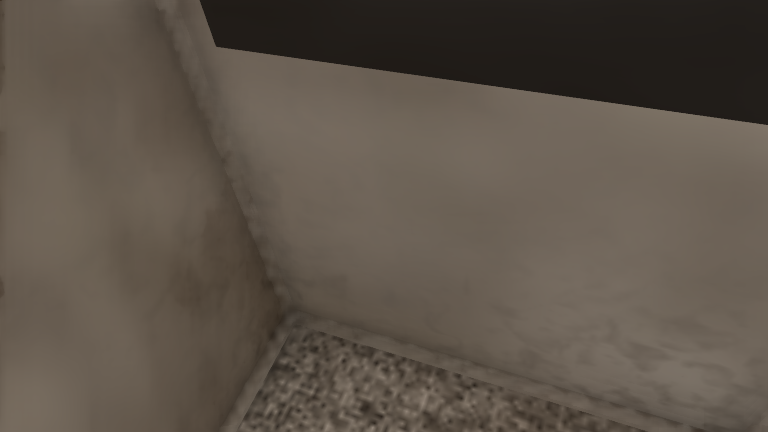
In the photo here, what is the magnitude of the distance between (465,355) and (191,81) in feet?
1.161

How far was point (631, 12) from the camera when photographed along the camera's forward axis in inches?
10.06

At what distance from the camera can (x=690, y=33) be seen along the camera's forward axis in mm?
253

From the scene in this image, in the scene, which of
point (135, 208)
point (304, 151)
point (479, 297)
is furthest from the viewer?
point (479, 297)

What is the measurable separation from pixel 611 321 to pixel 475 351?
149 millimetres

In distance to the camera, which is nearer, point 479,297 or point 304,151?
point 304,151

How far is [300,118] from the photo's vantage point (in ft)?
1.273

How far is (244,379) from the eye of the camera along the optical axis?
1.831 feet

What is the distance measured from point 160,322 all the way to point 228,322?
0.095 metres

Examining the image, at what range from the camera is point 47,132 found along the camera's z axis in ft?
0.969

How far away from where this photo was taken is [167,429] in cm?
45.3

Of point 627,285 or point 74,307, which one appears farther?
point 627,285

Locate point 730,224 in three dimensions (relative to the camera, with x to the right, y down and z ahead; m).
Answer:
(0.199, 0.005, 0.321)

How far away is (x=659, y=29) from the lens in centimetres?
25.6

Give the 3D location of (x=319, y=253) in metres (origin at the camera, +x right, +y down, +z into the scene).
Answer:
(-0.059, 0.034, 0.510)

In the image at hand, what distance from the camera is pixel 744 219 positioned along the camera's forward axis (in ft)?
1.034

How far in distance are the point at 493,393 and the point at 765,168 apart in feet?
1.093

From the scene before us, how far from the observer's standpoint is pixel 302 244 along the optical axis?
0.510m

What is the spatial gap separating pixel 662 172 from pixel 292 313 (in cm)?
41.9

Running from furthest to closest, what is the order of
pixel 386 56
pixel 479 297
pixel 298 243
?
pixel 298 243 > pixel 479 297 > pixel 386 56

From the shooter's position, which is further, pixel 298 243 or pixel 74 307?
pixel 298 243

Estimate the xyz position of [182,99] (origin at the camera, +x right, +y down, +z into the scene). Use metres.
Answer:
(-0.140, -0.081, 0.387)

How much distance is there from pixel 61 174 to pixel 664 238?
1.169ft
